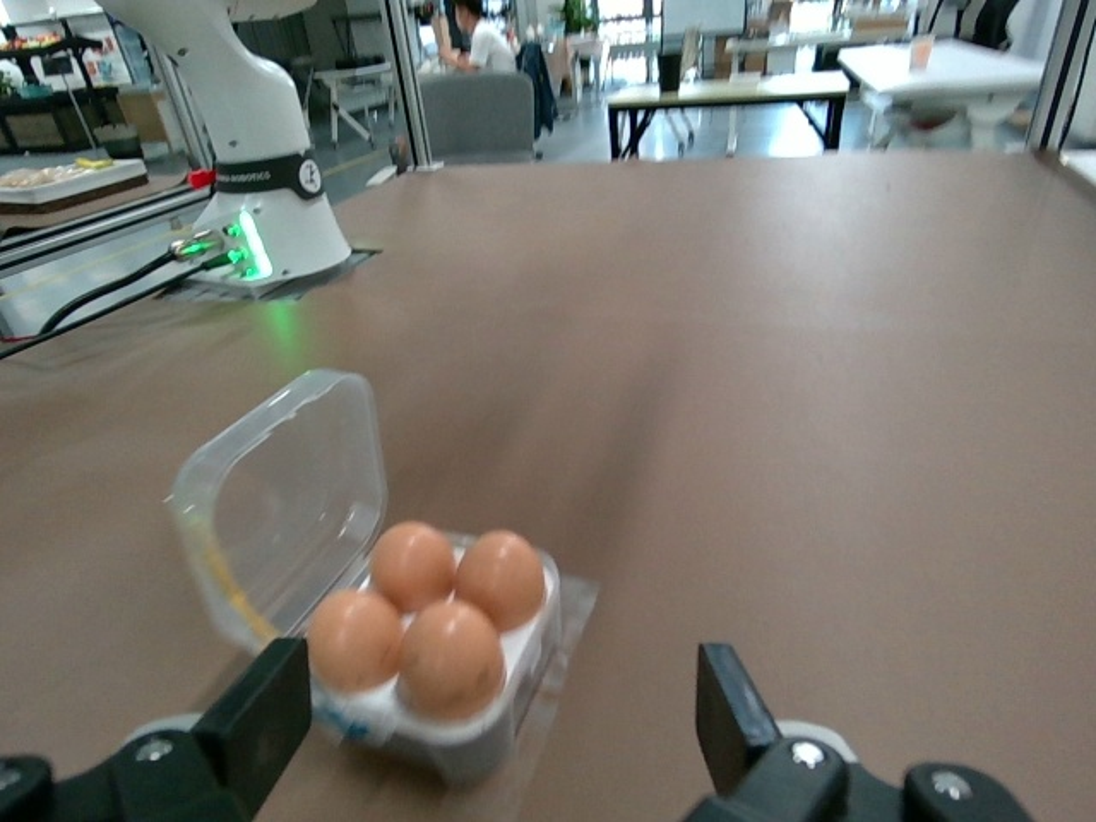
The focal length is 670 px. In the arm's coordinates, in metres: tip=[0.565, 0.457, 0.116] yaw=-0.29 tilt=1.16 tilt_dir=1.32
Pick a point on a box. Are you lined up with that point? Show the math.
Box: at (516, 694)
Where the gripper would land, going straight down: below the picture
Error right in the picture ~ -0.011 m
Error up in the picture ~ 0.059 m
Picture right, in the arm's axes = (cos(yaw), sin(yaw)) = (cos(-0.29), sin(-0.29)) = (0.958, -0.286)
Picture up, in the arm's axes = (-sin(yaw), cos(yaw)) = (0.286, 0.958)
Move = error right * picture right + error up * picture up = -0.011 * (0.958, -0.286) + 0.059 * (0.286, 0.958) = (0.006, 0.060) m
Goal = tip + move = (0.565, 0.457) + (0.006, 0.060) = (0.571, 0.517) m
Length of the move = sqrt(0.006**2 + 0.060**2) = 0.060 m
Lined up (within 0.02 m)? 0.060 >= 0.02, so no
